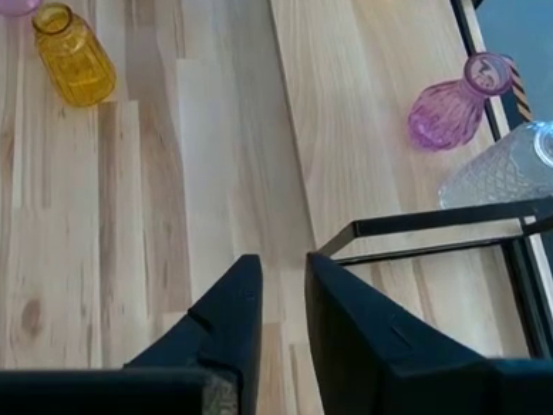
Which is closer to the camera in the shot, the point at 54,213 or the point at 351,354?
the point at 351,354

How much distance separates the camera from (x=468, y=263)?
0.482 meters

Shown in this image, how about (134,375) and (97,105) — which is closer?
(134,375)

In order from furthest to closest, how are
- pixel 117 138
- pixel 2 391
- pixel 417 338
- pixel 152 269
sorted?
pixel 117 138, pixel 152 269, pixel 417 338, pixel 2 391

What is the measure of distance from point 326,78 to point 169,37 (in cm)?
19.0

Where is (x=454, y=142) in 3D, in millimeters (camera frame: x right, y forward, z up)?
(159, 425, 59)

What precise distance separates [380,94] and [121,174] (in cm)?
27.8

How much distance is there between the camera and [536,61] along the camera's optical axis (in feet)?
5.289

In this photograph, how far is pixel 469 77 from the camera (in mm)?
360

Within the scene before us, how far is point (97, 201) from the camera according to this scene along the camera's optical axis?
0.458m

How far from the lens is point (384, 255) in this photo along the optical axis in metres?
0.464

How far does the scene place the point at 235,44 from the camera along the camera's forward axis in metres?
0.523

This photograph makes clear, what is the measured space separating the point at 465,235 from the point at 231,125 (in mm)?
257

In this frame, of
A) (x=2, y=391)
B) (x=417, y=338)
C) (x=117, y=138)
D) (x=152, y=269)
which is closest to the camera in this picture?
(x=2, y=391)

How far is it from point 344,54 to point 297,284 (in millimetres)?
242

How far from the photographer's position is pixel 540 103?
156.8cm

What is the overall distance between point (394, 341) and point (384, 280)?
417 millimetres

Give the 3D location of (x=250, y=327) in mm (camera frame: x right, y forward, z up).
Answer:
(-4, 71, -18)

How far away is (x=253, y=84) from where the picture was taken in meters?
0.512

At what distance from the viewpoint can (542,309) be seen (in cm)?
46.0

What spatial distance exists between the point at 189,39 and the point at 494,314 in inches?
17.16

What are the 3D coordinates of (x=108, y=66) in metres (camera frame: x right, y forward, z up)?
(-0.177, 0.469, 0.150)

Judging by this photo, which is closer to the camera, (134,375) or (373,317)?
(134,375)
